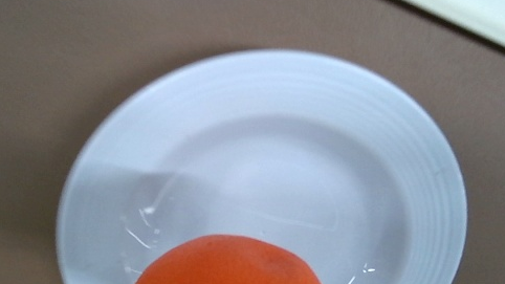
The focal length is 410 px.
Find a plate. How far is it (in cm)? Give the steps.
Location: (295, 151)
Edges: (66, 183), (465, 214)
Apparent size = sqrt((465 - 66)^2 + (214 - 183)^2) = 400 px
Actual size: about 21.3 cm
Distance = focal length * actual size / apparent size = 410 * 21.3 / 400 = 21.8 cm
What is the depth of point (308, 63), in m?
0.190
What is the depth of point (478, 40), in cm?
20.7
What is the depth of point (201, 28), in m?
0.198
